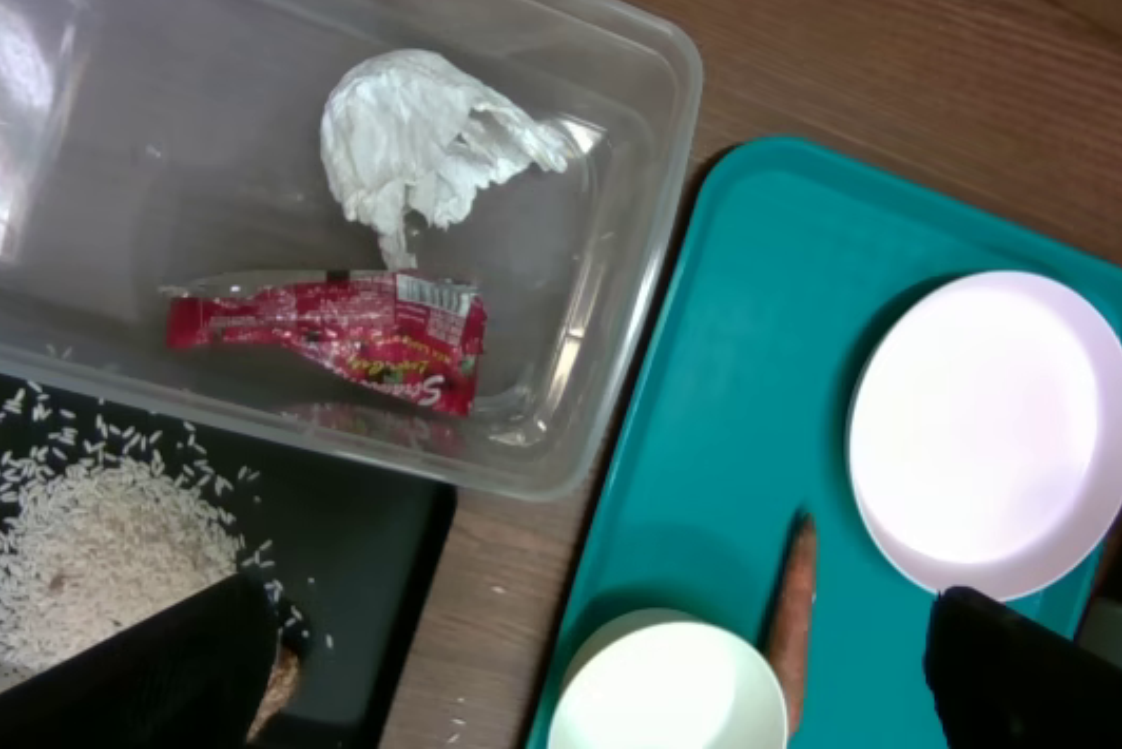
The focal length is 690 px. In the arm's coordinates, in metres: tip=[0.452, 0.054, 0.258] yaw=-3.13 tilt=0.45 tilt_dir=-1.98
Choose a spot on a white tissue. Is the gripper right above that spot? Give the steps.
White tissue: pixel (424, 138)
Where the gripper would land: (501, 415)
Gap right in the image ≈ -0.036 m
Gap up in the image ≈ 0.122 m
Image right, in the arm's axes = (cos(yaw), sin(yaw)) = (cos(-3.13), sin(-3.13)) = (-1.000, -0.012)
Image up, in the arm's axes = (-sin(yaw), cos(yaw)) = (0.012, -1.000)
Move = gap right × image right + gap up × image up = -0.036 × (-1.000, -0.012) + 0.122 × (0.012, -1.000) = (0.037, -0.122) m
Goal = tip + move = (0.452, 0.054) + (0.037, -0.122) = (0.489, -0.068) m
Distance to move = √(0.037² + (-0.122)²) = 0.127 m
Lined up (within 0.02 m)? 0.127 ≥ 0.02, so no
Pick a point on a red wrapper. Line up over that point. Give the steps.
Red wrapper: pixel (382, 325)
Where the gripper would land: (501, 415)
Gap right in the image ≈ -0.055 m
Gap up in the image ≈ 0.044 m
Image right, in the arm's axes = (cos(yaw), sin(yaw)) = (cos(-3.13), sin(-3.13)) = (-1.000, -0.012)
Image up, in the arm's axes = (-sin(yaw), cos(yaw)) = (0.012, -1.000)
Move = gap right × image right + gap up × image up = -0.055 × (-1.000, -0.012) + 0.044 × (0.012, -1.000) = (0.056, -0.043) m
Goal = tip + move = (0.452, 0.054) + (0.056, -0.043) = (0.508, 0.011) m
Distance to move = √(0.056² + (-0.043)²) = 0.071 m
Lined up before the move (within 0.02 m)? 0.071 ≥ 0.02, so no
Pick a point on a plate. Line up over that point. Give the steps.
Plate: pixel (996, 408)
Where the gripper would land: (501, 415)
Gap right in the image ≈ 0.286 m
Gap up in the image ≈ 0.002 m
Image right, in the arm's axes = (cos(yaw), sin(yaw)) = (cos(-3.13), sin(-3.13)) = (-1.000, -0.012)
Image up, in the arm's axes = (-sin(yaw), cos(yaw)) = (0.012, -1.000)
Move = gap right × image right + gap up × image up = 0.286 × (-1.000, -0.012) + 0.002 × (0.012, -1.000) = (-0.286, -0.005) m
Goal = tip + move = (0.452, 0.054) + (-0.286, -0.005) = (0.166, 0.049) m
Distance to move = √((-0.286)² + (-0.005)²) = 0.286 m
Lined up before the move (within 0.02 m)? 0.286 ≥ 0.02, so no
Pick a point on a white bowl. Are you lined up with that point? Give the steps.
White bowl: pixel (669, 684)
Where the gripper would land: (501, 415)
Gap right in the image ≈ 0.090 m
Gap up in the image ≈ -0.148 m
Image right, in the arm's axes = (cos(yaw), sin(yaw)) = (cos(-3.13), sin(-3.13)) = (-1.000, -0.012)
Image up, in the arm's axes = (-sin(yaw), cos(yaw)) = (0.012, -1.000)
Move = gap right × image right + gap up × image up = 0.090 × (-1.000, -0.012) + (-0.148) × (0.012, -1.000) = (-0.092, 0.147) m
Goal = tip + move = (0.452, 0.054) + (-0.092, 0.147) = (0.360, 0.201) m
Distance to move = √((-0.092)² + 0.147²) = 0.173 m
Lined up (within 0.02 m)? 0.173 ≥ 0.02, so no
